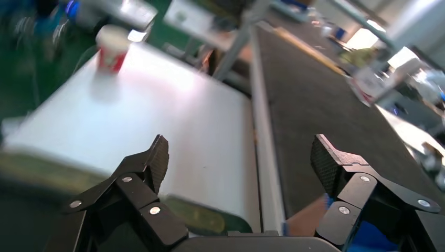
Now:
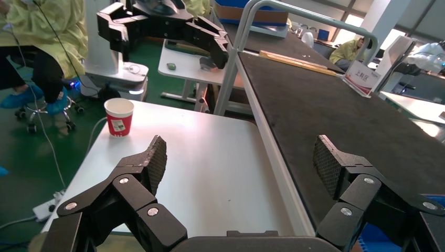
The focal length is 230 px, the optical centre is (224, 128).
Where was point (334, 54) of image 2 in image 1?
[343, 56]
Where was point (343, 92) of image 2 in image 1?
[346, 93]
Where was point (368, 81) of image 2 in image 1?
[372, 89]
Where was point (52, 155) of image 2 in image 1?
[32, 76]
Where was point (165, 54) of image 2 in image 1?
[179, 1]
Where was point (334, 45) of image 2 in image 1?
[347, 47]
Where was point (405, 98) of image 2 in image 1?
[396, 119]
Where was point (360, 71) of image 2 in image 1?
[367, 77]
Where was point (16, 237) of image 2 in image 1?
out of view
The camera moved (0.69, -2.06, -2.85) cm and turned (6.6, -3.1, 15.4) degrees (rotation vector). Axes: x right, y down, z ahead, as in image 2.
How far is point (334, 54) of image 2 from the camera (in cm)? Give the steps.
Match in image 1: (343, 56)
Lens distortion: small
With the camera's turn undone = (343, 56) rotated by (-6.6, 3.1, -15.4) degrees = (334, 52)
Parallax in y = 52 - 54 = -2 px, too small to triangulate
Depth by eye: about 395.5 cm
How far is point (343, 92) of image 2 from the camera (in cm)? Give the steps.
Match in image 1: (346, 93)
Lens distortion: small
With the camera's turn undone = (346, 93) rotated by (-6.6, 3.1, -15.4) degrees = (349, 86)
Parallax in x = 349 - 343 = 6 px, too small to triangulate
Depth by eye: about 92.6 cm
